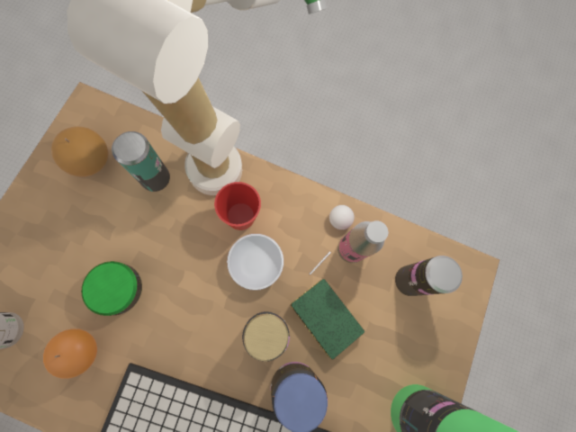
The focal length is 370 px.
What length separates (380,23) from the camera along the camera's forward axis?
1.903 metres

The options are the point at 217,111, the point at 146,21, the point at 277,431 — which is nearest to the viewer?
the point at 146,21

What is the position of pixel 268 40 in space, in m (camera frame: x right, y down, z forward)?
(-0.097, -0.874, 1.833)

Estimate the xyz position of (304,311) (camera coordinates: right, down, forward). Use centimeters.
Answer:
(2.7, 15.5, 59.2)

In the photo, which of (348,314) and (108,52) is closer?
(108,52)

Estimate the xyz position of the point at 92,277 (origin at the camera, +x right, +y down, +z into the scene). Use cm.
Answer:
(-30.8, 9.7, 57.7)

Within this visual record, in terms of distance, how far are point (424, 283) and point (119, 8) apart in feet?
1.584

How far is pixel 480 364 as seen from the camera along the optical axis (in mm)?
1518

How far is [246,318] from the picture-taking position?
2.006ft

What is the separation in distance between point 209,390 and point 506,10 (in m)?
2.359

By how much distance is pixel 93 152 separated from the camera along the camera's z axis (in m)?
0.598

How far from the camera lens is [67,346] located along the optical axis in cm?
52.6

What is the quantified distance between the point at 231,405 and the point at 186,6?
54.1cm

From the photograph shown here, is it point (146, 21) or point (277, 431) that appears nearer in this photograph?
point (146, 21)

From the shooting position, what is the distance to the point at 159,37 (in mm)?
270

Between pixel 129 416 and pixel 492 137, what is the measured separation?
1873mm

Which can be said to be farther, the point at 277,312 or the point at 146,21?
the point at 277,312

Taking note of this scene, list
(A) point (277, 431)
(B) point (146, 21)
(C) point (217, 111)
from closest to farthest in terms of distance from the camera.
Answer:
(B) point (146, 21) < (C) point (217, 111) < (A) point (277, 431)

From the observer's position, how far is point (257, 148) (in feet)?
5.540

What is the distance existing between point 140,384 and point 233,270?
0.220 metres

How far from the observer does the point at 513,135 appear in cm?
179.3

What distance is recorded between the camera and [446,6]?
1958mm

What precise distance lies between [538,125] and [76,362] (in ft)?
6.942
